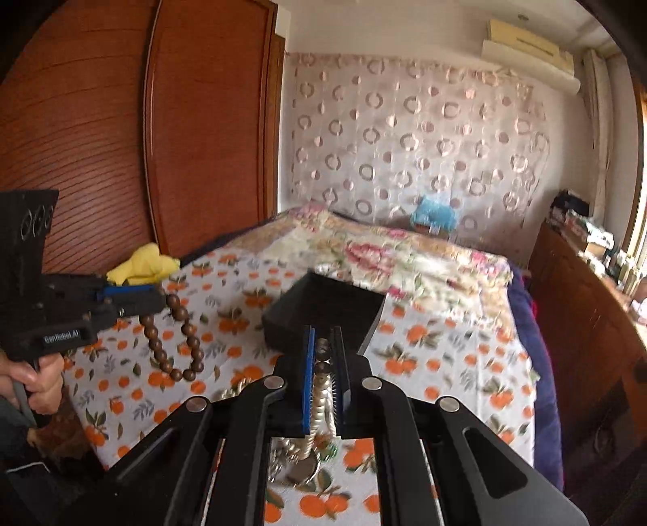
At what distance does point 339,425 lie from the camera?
68 millimetres

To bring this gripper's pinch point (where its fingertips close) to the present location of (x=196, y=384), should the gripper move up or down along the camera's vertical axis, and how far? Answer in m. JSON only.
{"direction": "down", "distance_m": 0.104}

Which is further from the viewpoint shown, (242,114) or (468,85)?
(468,85)

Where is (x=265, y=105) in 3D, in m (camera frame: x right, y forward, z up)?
(-0.313, 1.137, 0.932)

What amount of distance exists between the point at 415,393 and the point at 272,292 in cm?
28.6

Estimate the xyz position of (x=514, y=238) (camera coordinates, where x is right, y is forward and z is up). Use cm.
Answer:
(161.2, 161.0, 29.0)

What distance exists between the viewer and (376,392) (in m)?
0.074

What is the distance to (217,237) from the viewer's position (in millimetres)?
1176

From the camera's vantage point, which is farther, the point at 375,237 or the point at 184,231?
the point at 375,237

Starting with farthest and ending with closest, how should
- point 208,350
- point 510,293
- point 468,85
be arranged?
point 468,85
point 510,293
point 208,350

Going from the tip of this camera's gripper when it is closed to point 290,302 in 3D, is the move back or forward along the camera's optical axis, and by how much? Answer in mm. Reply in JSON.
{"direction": "forward", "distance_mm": 228}

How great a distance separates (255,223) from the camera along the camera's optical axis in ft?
4.633

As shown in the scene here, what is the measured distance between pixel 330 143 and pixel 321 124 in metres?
0.201

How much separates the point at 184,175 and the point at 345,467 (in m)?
1.092

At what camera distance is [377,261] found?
3.771ft

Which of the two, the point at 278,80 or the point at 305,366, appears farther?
the point at 278,80

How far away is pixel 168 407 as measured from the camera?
0.226m

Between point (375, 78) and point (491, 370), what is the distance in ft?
7.061

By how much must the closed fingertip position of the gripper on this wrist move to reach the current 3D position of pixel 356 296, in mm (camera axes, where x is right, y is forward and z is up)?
(50, 236, 2)

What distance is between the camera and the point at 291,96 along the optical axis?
6.193 ft

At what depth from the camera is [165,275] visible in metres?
0.649

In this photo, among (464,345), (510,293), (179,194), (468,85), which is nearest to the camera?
(464,345)

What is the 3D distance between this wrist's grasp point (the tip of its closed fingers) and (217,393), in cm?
21.1

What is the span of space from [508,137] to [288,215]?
1.799 m

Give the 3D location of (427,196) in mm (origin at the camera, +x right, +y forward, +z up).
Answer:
(879, 1885, 642)

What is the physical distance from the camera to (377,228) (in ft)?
4.780

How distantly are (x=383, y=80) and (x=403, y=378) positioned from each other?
7.013 ft
